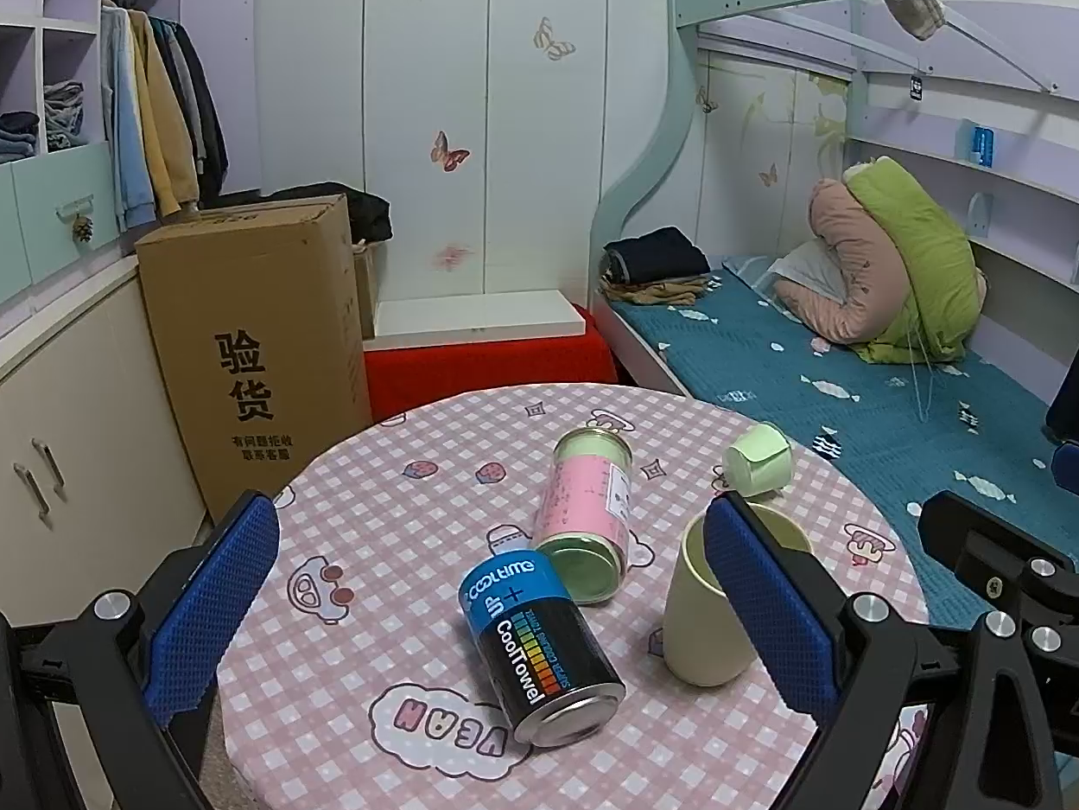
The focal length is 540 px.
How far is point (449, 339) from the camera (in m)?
1.604
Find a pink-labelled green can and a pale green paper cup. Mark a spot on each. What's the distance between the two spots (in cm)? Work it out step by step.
Pink-labelled green can: at (585, 512), depth ≈ 34.6 cm
Pale green paper cup: at (758, 462), depth ≈ 41.1 cm
Offset in the image plane ≈ 16.7 cm
Depth offset = 41.1 − 34.6 = 6.5 cm
Total distance = √(offset in the image plane² + depth offset²) = √(16.7² + 6.5²) = 17.9 cm
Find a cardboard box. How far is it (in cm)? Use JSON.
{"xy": [250, 294], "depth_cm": 103.7}
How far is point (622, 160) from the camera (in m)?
1.754
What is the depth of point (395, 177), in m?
1.686
